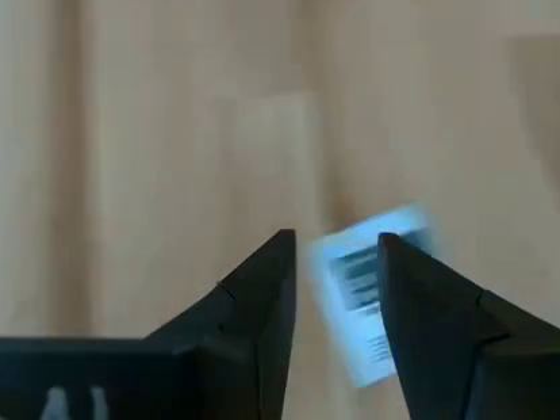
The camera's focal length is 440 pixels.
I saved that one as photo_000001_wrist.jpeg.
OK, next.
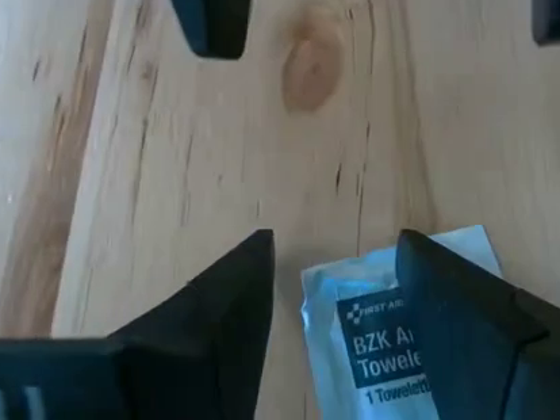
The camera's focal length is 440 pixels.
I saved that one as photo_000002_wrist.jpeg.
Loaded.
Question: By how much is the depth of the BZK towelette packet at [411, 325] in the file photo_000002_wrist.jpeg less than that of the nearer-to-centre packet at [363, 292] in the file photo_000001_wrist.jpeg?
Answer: 67 mm

